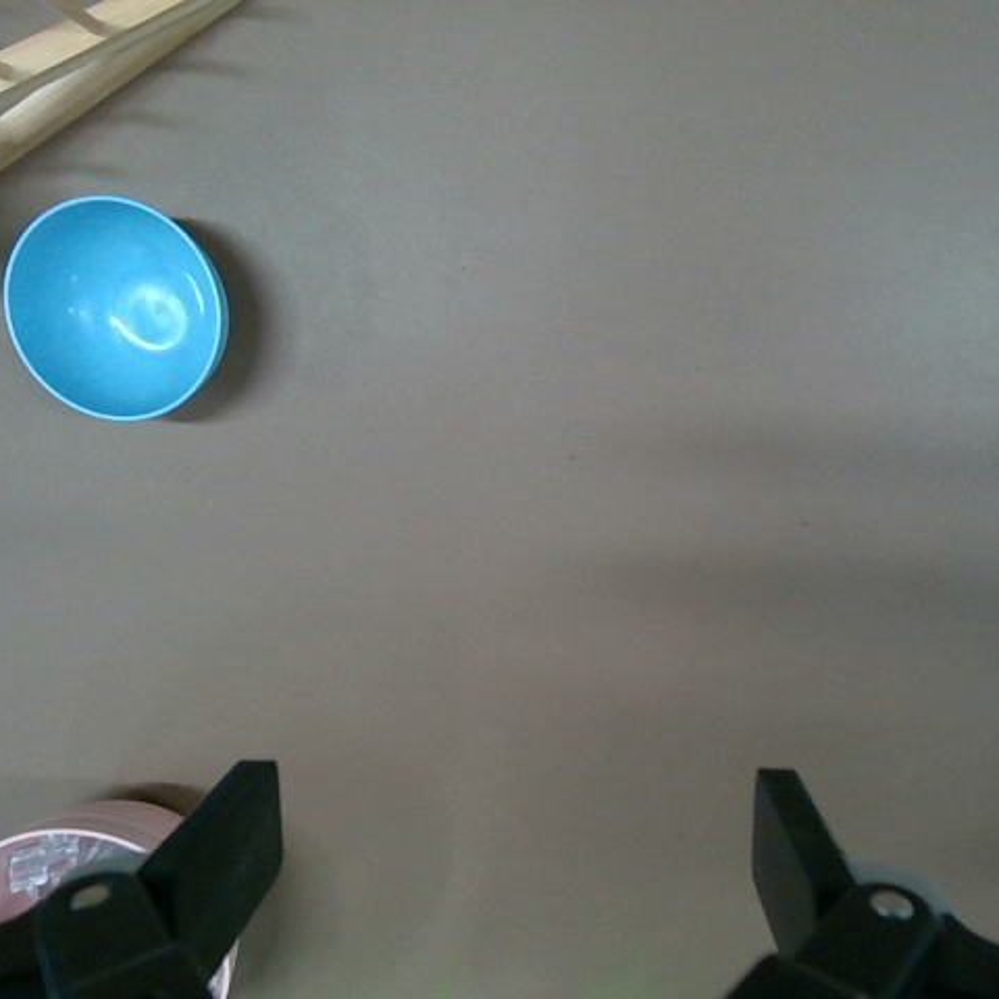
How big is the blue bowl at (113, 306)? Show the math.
Actual span ≈ 13.5 cm
Opposite edges: (39, 382), (187, 233)
Span in pixels = √((187 − 39)² + (382 − 233)²) = 210 px
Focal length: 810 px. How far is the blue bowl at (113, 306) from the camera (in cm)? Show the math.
Distance = focal length × actual span / span in pixels = 810 × 13.5 / 210 = 52.1 cm
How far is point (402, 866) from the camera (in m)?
0.627
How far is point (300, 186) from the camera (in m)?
0.528
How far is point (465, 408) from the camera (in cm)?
55.7
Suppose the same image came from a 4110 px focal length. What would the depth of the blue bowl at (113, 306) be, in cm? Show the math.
Distance = focal length × actual span / span in pixels = 4110 × 13.5 / 210 = 264.2 cm
